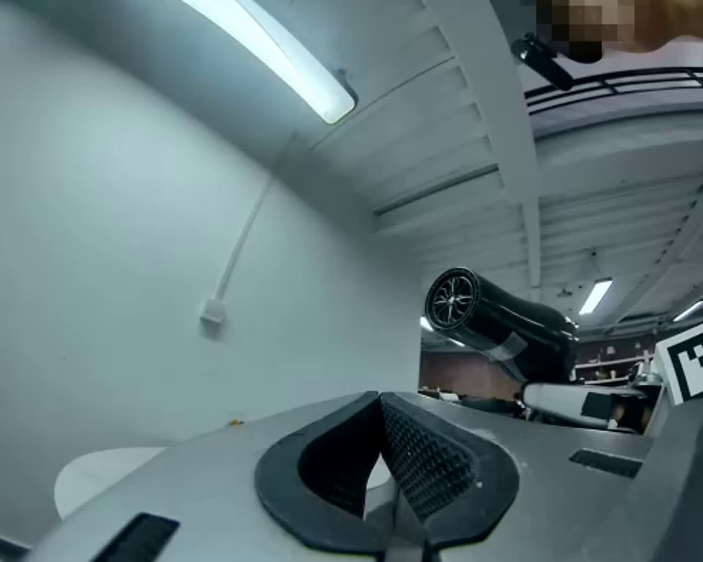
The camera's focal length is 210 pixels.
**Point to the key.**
Not visible.

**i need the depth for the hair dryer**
About 0.4 feet.

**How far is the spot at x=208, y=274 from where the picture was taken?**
About 2.9 feet.

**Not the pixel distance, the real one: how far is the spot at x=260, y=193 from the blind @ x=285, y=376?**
Not in frame.

